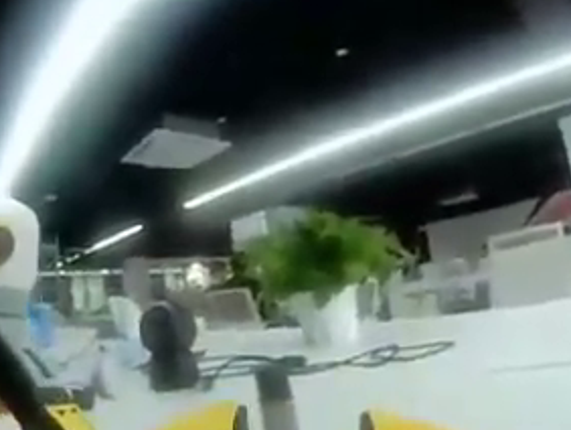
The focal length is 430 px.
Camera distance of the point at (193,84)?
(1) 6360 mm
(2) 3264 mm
(2)
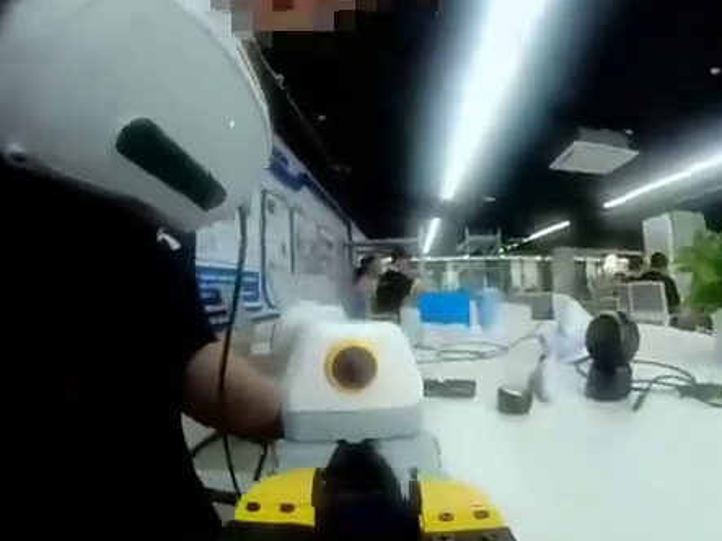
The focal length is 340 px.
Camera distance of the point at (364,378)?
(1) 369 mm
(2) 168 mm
(2)
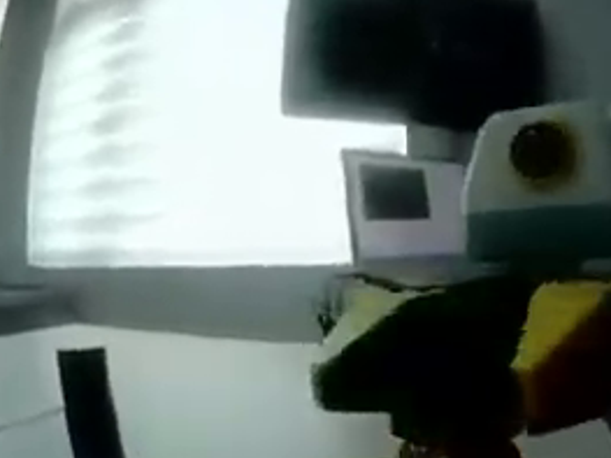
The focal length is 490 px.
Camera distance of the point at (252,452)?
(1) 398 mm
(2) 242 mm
(1)
